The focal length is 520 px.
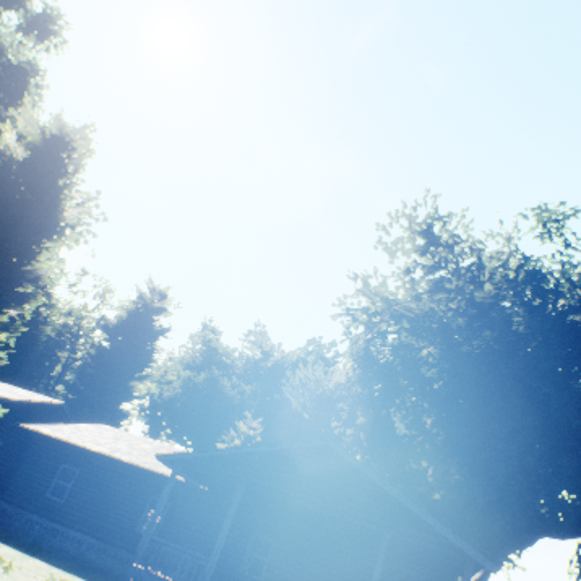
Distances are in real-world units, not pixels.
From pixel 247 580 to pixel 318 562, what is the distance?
9.72 feet

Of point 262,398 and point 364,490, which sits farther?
point 262,398

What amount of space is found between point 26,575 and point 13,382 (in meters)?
41.3

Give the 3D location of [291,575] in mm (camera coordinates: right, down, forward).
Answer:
(42, 11348, 19520)

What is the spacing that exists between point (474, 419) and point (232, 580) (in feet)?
55.3

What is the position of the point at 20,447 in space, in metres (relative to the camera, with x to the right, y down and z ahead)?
(-14.16, 8.33, 26.48)

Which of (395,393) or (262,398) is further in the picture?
(262,398)

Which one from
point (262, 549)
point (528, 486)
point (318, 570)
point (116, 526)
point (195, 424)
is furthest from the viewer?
point (195, 424)

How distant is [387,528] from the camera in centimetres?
1541

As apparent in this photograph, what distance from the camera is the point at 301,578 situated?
63.6ft

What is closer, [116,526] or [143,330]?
[116,526]

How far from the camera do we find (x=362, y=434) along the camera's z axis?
2756 cm

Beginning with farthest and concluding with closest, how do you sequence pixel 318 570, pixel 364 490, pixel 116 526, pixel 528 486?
pixel 528 486 > pixel 116 526 > pixel 318 570 > pixel 364 490

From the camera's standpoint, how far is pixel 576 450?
29.5 metres

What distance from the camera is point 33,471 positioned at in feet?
79.0

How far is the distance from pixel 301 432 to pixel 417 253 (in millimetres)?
34417

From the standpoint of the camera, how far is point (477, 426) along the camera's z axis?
3021 cm

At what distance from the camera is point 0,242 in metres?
15.4

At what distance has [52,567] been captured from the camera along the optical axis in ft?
55.5

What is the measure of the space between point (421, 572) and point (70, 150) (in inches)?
787

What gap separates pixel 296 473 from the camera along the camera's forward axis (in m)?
16.9

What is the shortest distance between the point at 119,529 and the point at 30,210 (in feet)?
45.3

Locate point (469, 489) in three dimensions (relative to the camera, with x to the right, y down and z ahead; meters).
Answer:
(10.43, 11.66, 29.14)
